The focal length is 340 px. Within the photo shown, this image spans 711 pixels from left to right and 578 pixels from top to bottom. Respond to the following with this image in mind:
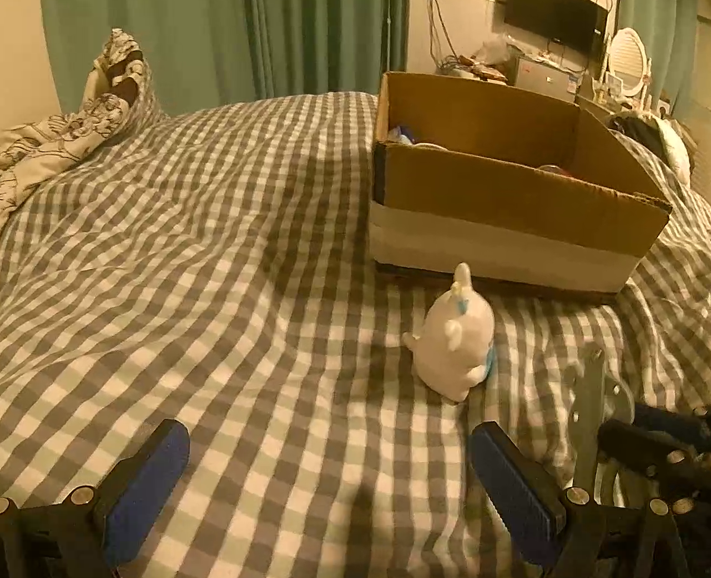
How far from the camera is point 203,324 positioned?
0.573 ft

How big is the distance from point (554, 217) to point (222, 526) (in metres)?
0.230

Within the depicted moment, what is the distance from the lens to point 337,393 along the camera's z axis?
18.4cm

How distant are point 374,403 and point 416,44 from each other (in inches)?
86.97

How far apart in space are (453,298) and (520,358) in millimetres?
77

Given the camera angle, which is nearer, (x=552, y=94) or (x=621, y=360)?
(x=621, y=360)

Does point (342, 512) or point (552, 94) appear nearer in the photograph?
point (342, 512)

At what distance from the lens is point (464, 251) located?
0.709ft

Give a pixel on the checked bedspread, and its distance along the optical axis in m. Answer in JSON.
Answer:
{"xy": [230, 279], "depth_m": 0.212}

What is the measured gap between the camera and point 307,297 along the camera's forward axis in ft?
0.779

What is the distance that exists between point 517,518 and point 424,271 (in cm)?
18.5

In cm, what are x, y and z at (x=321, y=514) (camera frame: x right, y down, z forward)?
(-1.2, 9.1, 11.6)

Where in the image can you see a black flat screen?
(555, 10)

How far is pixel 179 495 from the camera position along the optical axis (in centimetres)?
8.7

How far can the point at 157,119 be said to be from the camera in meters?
0.544

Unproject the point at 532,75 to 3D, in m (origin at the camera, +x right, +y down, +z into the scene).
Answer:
(0.970, -1.176, 1.399)

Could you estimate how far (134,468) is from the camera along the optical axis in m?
0.064

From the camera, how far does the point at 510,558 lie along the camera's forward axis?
112 mm
